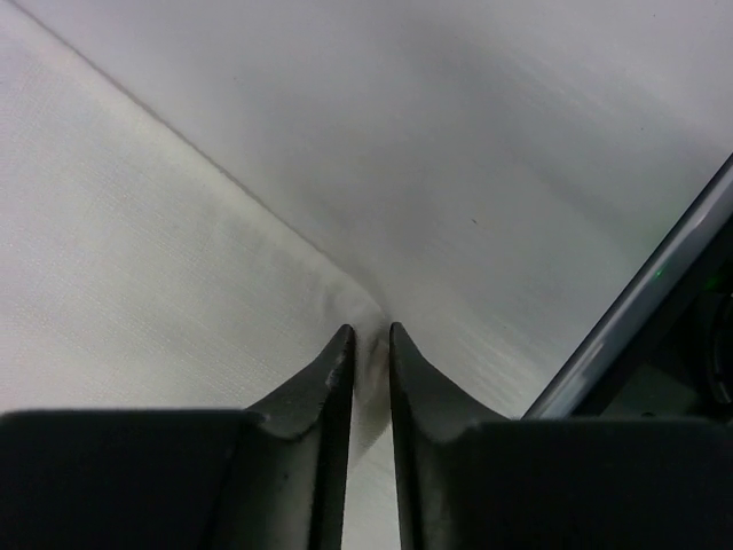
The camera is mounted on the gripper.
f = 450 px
Depth comparison between the point at column 451, row 210 and the point at column 536, row 427: which is farther?
The point at column 451, row 210

Depth comparison between the point at column 645, row 170 and the point at column 37, row 485: which is farther?
The point at column 645, row 170

Not the pixel distance, the real one: how far is the point at column 211, row 273 from the point at column 363, row 108? Measure in inches. Round it. Don't use digits.
Three inches

How far off is the point at column 211, row 273 from whoever took this picture? Measure in inches. Round it. Don't use digits.
Six inches

Would you say the point at column 322, row 262 lies more than 10 inches from where the camera is?
No

